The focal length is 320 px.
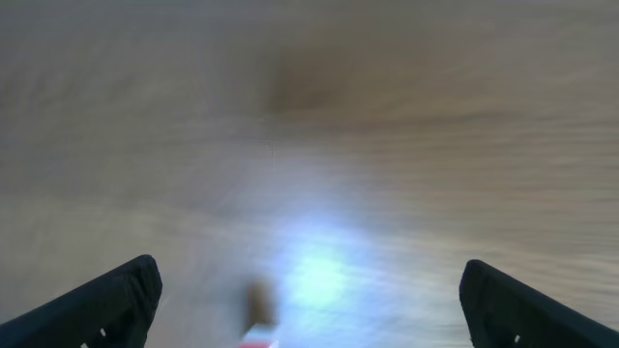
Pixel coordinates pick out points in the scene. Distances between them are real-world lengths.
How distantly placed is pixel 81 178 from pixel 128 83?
0.343 feet

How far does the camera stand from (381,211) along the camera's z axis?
29.4cm

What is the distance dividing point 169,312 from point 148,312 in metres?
0.244

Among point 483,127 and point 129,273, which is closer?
point 129,273

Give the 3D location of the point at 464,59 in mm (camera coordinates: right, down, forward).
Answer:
(145, -109, 291)

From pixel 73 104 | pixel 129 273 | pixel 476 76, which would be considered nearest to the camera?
pixel 129 273

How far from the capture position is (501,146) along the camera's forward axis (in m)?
0.290

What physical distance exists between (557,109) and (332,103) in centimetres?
20.6

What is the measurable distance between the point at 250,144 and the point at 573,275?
322 millimetres

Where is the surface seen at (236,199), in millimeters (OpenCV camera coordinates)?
(-68, 21, 302)

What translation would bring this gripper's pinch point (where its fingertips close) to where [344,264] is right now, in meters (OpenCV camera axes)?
(0.034, 0.050, 0.195)

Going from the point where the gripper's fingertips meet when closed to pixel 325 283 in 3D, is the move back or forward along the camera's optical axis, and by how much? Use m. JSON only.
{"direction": "forward", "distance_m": 0.196}

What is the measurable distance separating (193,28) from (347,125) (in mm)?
175

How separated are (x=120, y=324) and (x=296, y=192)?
0.718ft

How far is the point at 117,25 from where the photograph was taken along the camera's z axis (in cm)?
30.8

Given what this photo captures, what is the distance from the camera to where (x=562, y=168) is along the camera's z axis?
0.944 ft

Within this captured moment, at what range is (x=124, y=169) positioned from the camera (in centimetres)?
30.9

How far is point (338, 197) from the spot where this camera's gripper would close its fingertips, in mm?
199

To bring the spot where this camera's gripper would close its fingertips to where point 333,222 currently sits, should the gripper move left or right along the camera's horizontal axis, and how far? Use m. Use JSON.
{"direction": "right", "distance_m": 0.023}

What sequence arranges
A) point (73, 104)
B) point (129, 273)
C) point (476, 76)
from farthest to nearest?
point (73, 104) > point (476, 76) > point (129, 273)

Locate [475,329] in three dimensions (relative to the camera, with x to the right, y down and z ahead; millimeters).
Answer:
(48, 44, 90)

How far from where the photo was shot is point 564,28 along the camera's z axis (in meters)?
0.286

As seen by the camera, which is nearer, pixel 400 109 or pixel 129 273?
pixel 129 273

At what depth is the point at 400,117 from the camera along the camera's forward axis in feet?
0.966

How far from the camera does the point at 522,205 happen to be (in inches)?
11.42

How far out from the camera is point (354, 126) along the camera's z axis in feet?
0.974
